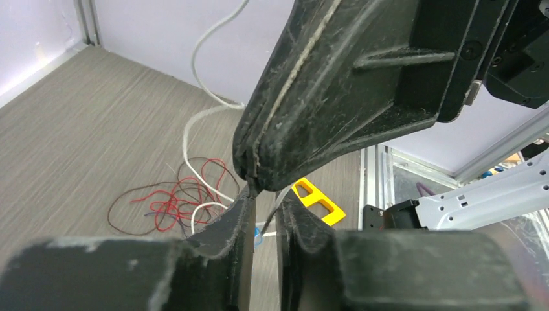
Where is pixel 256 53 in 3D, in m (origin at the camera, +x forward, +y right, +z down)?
(0.631, -0.040, -0.231)

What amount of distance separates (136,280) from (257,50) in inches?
25.44

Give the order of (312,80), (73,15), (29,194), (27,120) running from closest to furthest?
(312,80), (29,194), (27,120), (73,15)

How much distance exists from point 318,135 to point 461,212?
41.0cm

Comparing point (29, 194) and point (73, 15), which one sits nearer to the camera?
point (29, 194)

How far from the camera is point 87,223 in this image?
1.400 ft

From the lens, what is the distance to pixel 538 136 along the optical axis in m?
0.591

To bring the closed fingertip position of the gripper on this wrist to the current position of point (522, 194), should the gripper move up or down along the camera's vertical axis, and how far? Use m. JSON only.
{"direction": "down", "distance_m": 0.029}

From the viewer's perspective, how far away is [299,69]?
0.208ft

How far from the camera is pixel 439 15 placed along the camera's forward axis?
0.292 feet

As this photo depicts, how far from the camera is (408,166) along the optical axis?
730mm

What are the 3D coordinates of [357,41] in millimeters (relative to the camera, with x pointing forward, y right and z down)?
(64, 19, -27)

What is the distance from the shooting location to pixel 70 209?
1.417 feet

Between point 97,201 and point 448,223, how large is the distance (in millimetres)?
537

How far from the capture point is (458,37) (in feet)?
0.292

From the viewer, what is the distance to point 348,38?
63mm

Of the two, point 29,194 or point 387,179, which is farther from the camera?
point 387,179

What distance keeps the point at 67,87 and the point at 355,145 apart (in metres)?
0.671

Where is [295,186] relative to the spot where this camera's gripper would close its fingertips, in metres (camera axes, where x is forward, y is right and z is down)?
(0.431, 0.047, 0.046)

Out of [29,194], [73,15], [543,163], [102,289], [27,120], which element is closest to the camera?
[102,289]

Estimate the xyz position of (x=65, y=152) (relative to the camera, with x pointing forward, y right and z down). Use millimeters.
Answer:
(483, -365, -6)

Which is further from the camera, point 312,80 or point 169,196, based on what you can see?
point 169,196

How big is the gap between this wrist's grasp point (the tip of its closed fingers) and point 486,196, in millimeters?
361

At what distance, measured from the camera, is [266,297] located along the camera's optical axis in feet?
1.447

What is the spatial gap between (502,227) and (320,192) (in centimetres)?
50.7

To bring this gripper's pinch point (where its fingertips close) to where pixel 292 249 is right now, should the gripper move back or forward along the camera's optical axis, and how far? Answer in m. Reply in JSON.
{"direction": "back", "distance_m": 0.081}

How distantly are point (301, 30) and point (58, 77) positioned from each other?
69.2cm
